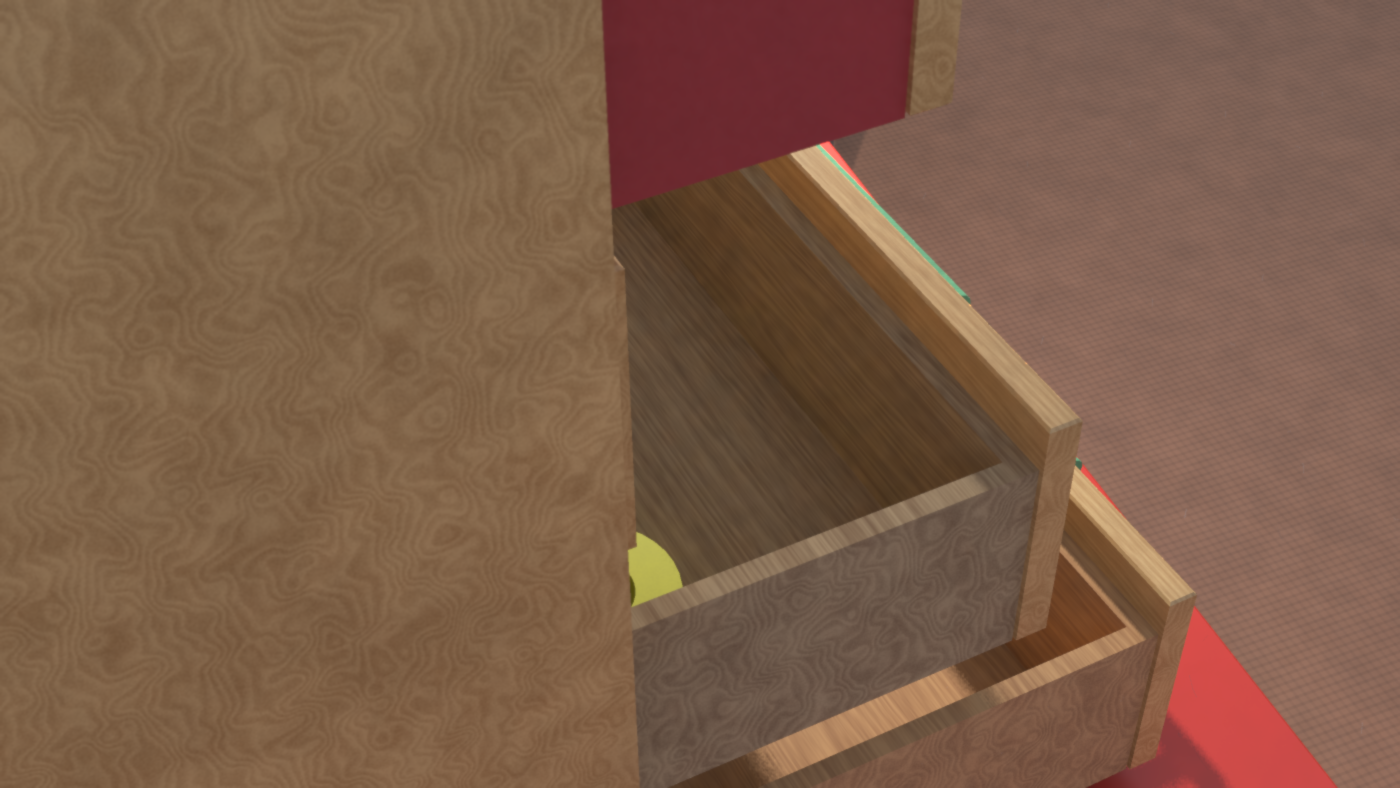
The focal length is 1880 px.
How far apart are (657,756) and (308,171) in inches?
10.66

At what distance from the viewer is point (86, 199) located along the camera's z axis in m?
0.34

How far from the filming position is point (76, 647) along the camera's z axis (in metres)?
0.40

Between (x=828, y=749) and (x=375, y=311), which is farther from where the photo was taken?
(x=828, y=749)

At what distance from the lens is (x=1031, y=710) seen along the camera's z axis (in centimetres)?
66.2

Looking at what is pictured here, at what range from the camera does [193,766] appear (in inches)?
17.42

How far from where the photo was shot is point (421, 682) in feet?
1.52

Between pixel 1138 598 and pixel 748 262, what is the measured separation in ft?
0.62

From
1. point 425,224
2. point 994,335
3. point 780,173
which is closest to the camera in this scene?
point 425,224

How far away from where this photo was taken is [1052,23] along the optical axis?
8.836 ft

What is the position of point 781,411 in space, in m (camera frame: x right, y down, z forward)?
(0.031, 0.007, 0.705)

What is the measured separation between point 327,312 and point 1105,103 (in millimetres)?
2283

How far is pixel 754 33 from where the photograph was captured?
415 millimetres

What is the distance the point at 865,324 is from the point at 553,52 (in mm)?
283

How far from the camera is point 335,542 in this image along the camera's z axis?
1.375ft

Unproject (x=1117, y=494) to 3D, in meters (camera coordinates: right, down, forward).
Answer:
(0.444, 0.107, 1.998)

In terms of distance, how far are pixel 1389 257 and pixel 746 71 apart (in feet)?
6.72

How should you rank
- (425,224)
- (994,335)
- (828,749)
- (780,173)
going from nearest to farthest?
(425,224)
(994,335)
(780,173)
(828,749)

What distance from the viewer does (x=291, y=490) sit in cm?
40.3

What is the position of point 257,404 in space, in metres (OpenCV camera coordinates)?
(-0.091, 0.002, 0.384)

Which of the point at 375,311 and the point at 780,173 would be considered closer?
the point at 375,311

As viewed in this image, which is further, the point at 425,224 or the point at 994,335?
the point at 994,335

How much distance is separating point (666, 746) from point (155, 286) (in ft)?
0.87
